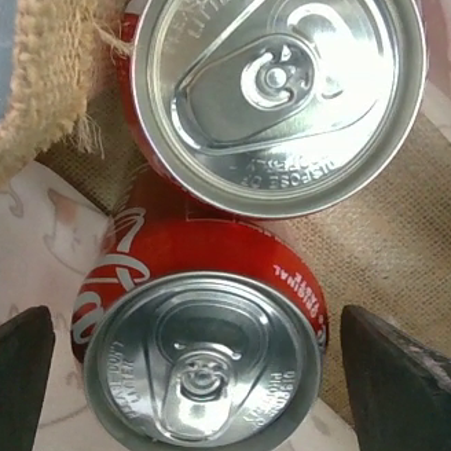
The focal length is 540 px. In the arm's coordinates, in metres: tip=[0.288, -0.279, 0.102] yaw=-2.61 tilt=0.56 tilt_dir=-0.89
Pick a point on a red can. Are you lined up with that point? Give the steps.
Red can: pixel (201, 316)
Going straight down, the gripper lands at: (193, 315)
Gap right in the image ~ 0.005 m
Gap up in the image ~ 0.017 m
Image right, in the arm's axes = (cos(yaw), sin(yaw)) = (cos(-2.61), sin(-2.61)) = (-0.862, -0.507)
Image up, in the arm's axes = (-sin(yaw), cos(yaw)) = (0.507, -0.862)
Move = gap right * image right + gap up * image up = 0.005 * (-0.862, -0.507) + 0.017 * (0.507, -0.862) = (0.004, -0.017) m
Target = tip + move = (0.288, -0.279) + (0.004, -0.017) = (0.292, -0.296) m
Length of the move = sqrt(0.004**2 + (-0.017)**2) = 0.017 m
Lined up (within 0.02 m)? 0.017 < 0.02, so yes
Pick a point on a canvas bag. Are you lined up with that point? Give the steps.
Canvas bag: pixel (406, 250)
Going straight down, the gripper lands at: (193, 315)
Gap right in the image ~ 0.081 m
Gap up in the image ~ -0.008 m (measured parallel to the ground, though from here the point appears above the landing spot)
Image right, in the arm's axes = (cos(yaw), sin(yaw)) = (cos(-2.61), sin(-2.61)) = (-0.862, -0.507)
Image up, in the arm's axes = (-sin(yaw), cos(yaw)) = (0.507, -0.862)
Move = gap right * image right + gap up * image up = 0.081 * (-0.862, -0.507) + (-0.008) * (0.507, -0.862) = (-0.074, -0.034) m
Target = tip + move = (0.288, -0.279) + (-0.074, -0.034) = (0.214, -0.313) m
Length of the move = sqrt((-0.074)**2 + (-0.034)**2) = 0.081 m
Lined up (within 0.02 m)? 0.081 >= 0.02, so no
